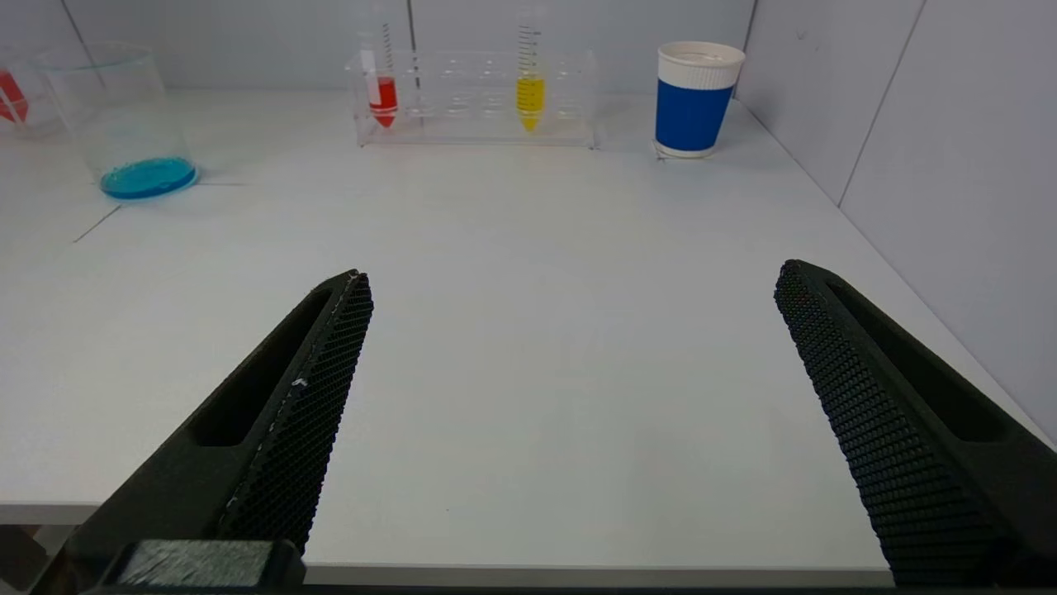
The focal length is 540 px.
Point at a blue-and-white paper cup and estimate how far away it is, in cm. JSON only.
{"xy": [699, 67], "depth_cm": 46.0}
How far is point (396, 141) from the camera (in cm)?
54.3
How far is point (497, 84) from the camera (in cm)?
65.4
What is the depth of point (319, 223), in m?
0.421
